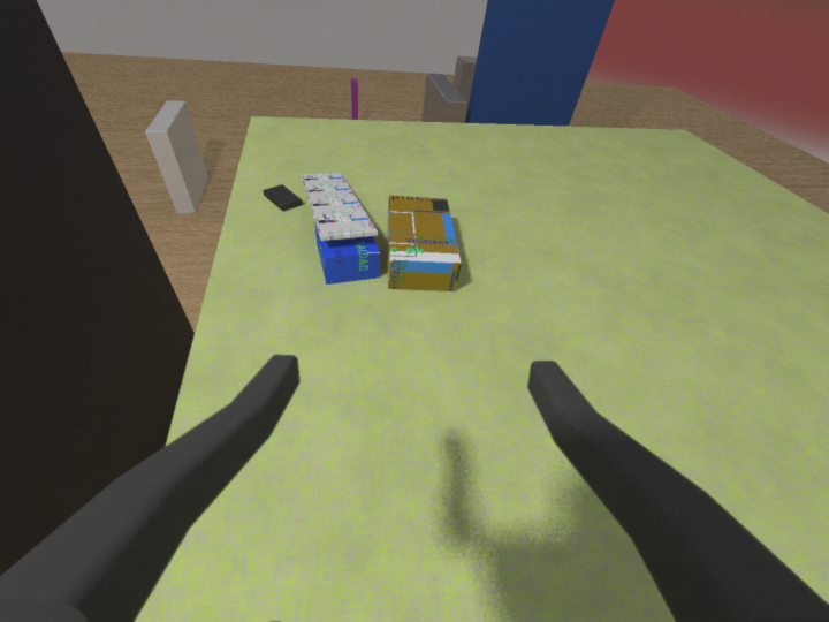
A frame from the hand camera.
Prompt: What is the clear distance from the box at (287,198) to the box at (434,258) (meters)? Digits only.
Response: 0.121

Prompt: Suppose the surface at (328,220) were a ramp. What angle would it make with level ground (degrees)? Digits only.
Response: 12

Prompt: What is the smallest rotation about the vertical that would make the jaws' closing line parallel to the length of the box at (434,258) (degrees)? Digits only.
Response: 86

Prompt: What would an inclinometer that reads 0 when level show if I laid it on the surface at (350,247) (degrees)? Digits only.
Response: 0

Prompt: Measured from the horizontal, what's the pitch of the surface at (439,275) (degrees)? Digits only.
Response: 90

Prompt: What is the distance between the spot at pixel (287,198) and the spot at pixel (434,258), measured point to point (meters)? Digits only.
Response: 0.245

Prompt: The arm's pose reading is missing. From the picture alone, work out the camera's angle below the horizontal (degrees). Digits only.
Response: 45

